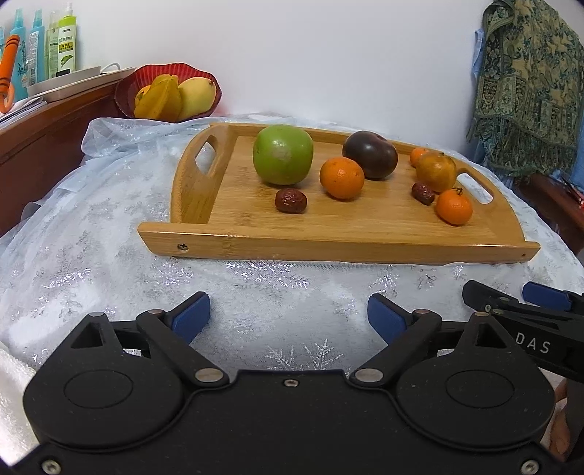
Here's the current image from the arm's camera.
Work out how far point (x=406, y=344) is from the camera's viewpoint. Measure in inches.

2.9 inches or so.

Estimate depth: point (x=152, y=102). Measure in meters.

Point (x=152, y=102) sits about 0.382 meters away.

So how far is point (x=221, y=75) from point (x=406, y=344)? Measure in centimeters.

It's about 68.3 centimeters.

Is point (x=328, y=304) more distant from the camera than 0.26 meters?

no

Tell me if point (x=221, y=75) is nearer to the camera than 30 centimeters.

no

